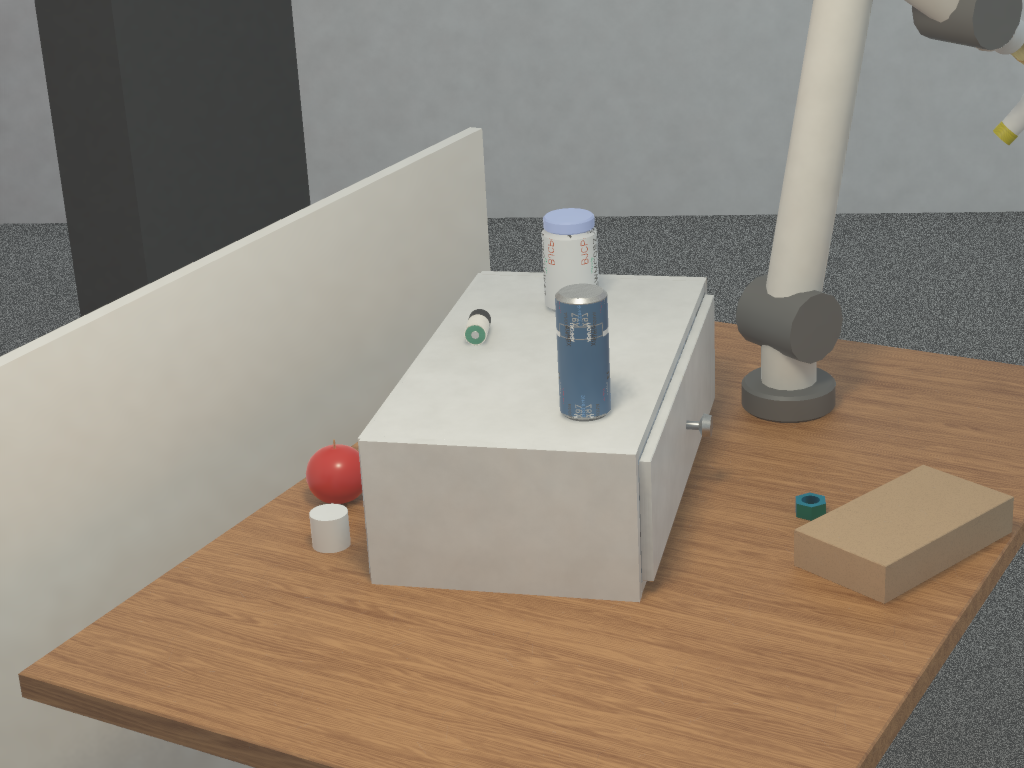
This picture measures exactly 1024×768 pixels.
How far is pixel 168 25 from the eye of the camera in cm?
306.2

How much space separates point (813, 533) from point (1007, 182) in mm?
3308

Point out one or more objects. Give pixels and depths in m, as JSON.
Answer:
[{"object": "nut", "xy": [810, 506], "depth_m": 2.072}, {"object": "box", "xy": [903, 533], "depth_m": 1.946}]

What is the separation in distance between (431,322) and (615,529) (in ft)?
2.826

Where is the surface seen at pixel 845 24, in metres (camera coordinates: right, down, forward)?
(0.386, -0.416, 2.200)

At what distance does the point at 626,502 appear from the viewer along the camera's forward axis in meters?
1.889

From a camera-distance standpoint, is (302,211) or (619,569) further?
(302,211)

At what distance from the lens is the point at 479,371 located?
208.9 cm

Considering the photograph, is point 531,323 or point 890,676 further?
point 531,323

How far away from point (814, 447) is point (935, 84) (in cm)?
293.3

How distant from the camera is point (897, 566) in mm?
1898

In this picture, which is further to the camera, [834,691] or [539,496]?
[539,496]

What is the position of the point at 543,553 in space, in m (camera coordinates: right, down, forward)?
(0.032, 0.173, 1.933)

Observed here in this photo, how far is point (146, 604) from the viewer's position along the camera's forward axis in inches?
77.87

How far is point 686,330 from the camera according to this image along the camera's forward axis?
7.162 ft

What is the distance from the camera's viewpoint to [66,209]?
3145mm

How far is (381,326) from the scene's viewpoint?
2.590m

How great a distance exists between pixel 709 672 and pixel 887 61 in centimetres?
343.3
